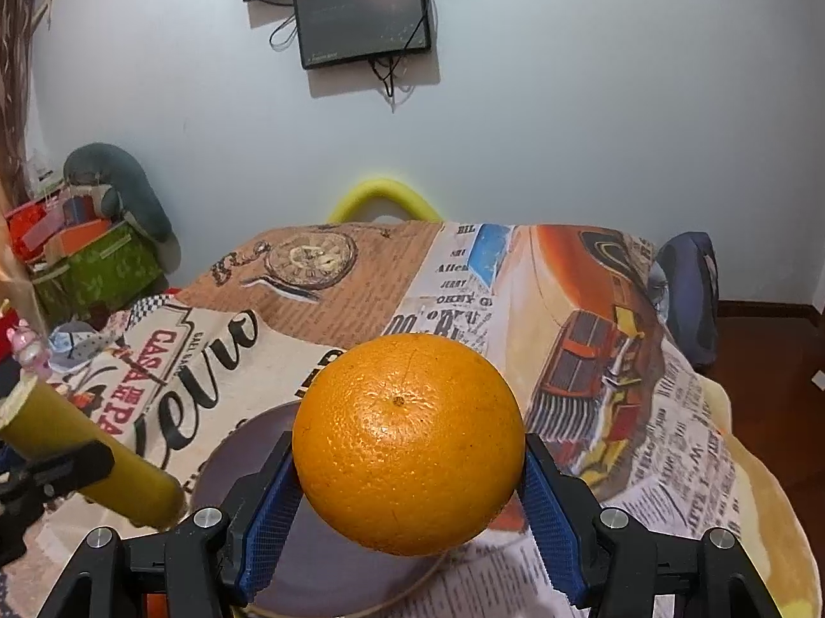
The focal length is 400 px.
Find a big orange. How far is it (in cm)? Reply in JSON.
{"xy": [410, 432], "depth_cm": 8.7}
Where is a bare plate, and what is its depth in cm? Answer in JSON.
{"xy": [328, 578], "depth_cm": 21.0}
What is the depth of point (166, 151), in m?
1.184
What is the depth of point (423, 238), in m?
0.565
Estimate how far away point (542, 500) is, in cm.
8.4
